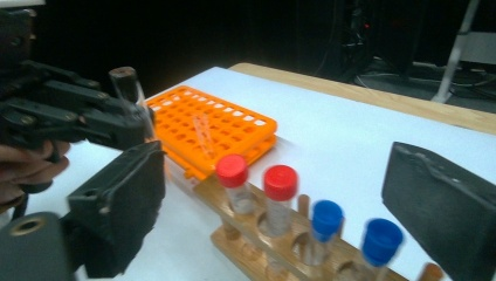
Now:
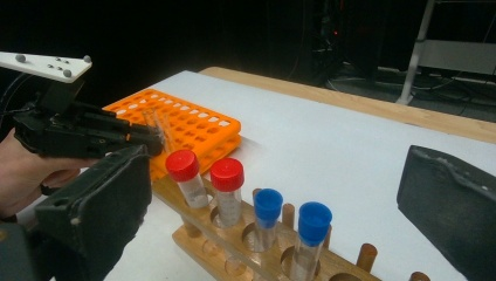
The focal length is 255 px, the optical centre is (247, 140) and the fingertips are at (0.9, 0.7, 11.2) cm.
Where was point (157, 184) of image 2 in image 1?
[199, 186]
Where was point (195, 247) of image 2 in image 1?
[234, 250]
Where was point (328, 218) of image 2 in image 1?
[398, 239]
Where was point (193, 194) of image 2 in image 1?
[239, 200]
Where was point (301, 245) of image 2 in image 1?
[363, 263]
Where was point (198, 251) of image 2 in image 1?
[237, 254]
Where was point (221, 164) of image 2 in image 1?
[275, 172]
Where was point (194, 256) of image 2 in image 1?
[233, 259]
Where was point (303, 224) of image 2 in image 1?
[369, 242]
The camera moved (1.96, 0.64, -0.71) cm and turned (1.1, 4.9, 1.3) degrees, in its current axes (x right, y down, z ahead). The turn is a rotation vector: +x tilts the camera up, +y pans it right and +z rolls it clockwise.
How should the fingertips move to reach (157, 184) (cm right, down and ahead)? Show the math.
In image 1: (199, 186)
Lens distortion: small
Without the rotation = (199, 186) rotated by (-1.1, -4.9, -1.3) degrees = (177, 193)
Disparity in x = 177 − 157 = 20 px
Pixels from centre = 177 − 247 = -70 px
Depth = (focal length × move right − pixels from centre × move ahead) / disparity = (255 × 1.96 − (-70) × (-0.71)) / 20 = (499.8 − 49.7) / 20 = 450.1 / 20 = 22.5 cm
Right of the camera = (x − centre x) × depth / focal length = (157 − 247) × 22.5 / 255 = -7.9 cm
Down from the camera = (y − centre y) × depth / focal length = (184 − 140) × 22.5 / 255 = 3.9 cm
From the fingertips = (right, down, depth) − fingertips = (-7.9, 3.9, 22.5) − (0.9, 0.7, 11.2) = (-8.8, 3.2, 11.3) cm
Between the fingers? no
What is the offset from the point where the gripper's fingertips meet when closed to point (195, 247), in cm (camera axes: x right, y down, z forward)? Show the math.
In image 1: (234, 250)
Lens distortion: small
Without the rotation = (234, 250) rotated by (-1.1, -4.9, -1.3) degrees = (214, 257)
Disparity in x = 214 − 195 = 19 px
Pixels from centre = 214 − 247 = -33 px
Depth = (focal length × move right − pixels from centre × move ahead) / disparity = (255 × 1.96 − (-33) × (-0.71)) / 19 = (499.8 − 23.43) / 19 = 476.37 / 19 = 25.1 cm
Right of the camera = (x − centre x) × depth / focal length = (195 − 247) × 25.1 / 255 = -5.1 cm
Down from the camera = (y − centre y) × depth / focal length = (247 − 140) × 25.1 / 255 = 10.5 cm
From the fingertips = (right, down, depth) − fingertips = (-5.1, 10.5, 25.1) − (0.9, 0.7, 11.2) = (-6.0, 9.8, 13.9) cm
Between the fingers? no
